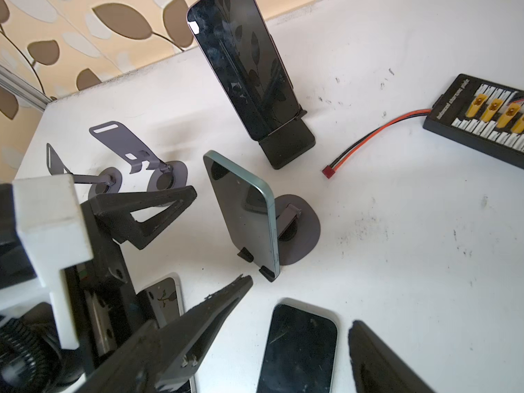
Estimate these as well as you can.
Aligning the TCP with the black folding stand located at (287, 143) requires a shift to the right.
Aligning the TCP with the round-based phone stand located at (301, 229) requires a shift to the right.
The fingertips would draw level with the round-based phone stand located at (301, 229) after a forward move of 18 cm.
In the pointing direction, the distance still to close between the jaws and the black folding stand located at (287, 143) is 27 cm.
